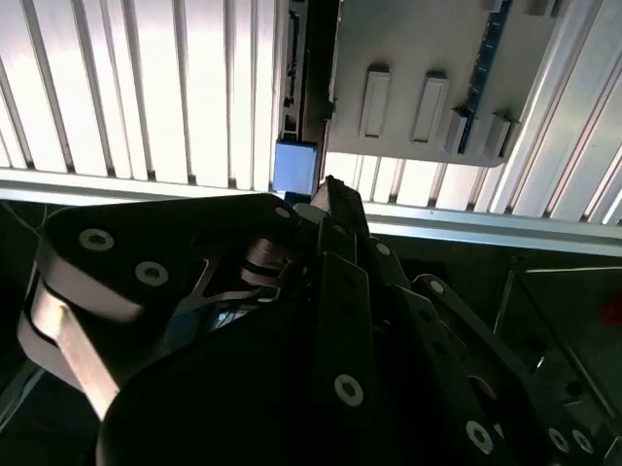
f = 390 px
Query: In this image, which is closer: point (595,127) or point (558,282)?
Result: point (595,127)
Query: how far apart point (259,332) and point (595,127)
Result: ~0.382 m
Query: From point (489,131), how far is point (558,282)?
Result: ~1.231 m
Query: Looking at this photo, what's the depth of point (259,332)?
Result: ~0.079 m
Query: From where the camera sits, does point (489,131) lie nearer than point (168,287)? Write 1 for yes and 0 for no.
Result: 0
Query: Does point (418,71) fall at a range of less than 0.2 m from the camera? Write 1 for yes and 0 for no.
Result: 0
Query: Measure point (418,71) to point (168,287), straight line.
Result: ~0.293 m
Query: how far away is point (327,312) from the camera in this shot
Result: ~0.082 m
